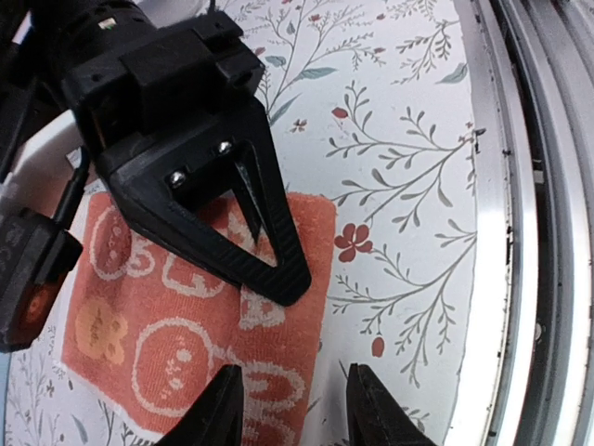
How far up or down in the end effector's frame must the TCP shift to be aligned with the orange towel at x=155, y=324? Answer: 0.024 m down
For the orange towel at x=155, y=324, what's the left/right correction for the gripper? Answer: 0.071 m to the left
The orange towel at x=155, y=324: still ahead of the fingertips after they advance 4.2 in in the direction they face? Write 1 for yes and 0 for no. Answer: 0
